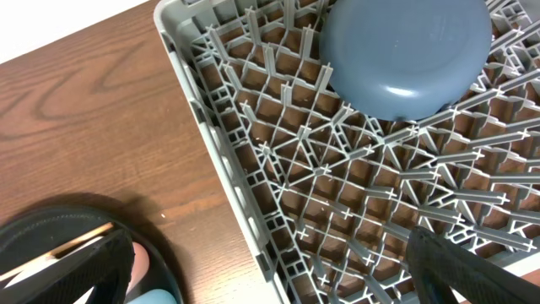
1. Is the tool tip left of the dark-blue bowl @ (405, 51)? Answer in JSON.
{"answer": true}
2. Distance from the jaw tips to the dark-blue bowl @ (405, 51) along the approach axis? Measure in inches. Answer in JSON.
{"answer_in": 9.8}
